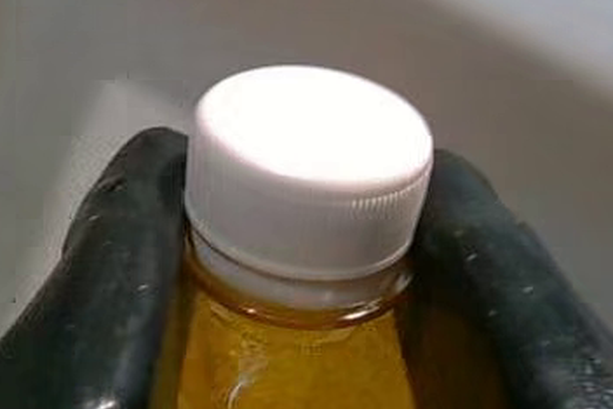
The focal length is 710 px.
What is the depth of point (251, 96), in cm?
8.3
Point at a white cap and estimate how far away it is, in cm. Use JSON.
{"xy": [310, 159], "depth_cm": 7.2}
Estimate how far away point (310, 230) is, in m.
0.071
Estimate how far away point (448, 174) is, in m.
0.083
